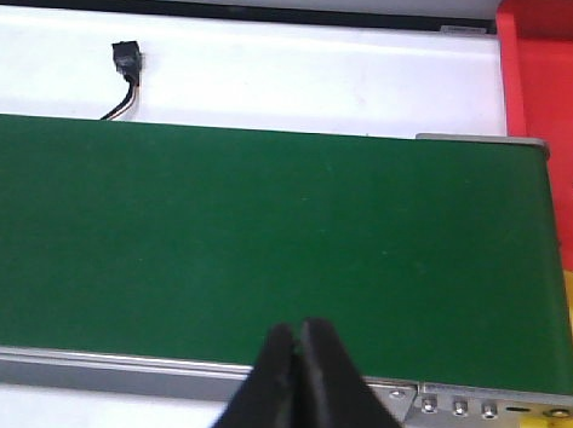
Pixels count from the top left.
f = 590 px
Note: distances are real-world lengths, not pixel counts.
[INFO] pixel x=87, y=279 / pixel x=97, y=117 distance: 7.3 in
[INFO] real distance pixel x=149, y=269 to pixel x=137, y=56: 9.1 in
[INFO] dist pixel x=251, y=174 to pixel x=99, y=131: 3.9 in
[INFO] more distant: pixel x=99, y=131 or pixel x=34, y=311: Pixel x=99, y=131
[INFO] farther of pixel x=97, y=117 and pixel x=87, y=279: Pixel x=97, y=117
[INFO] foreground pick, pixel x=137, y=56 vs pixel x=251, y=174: Pixel x=251, y=174
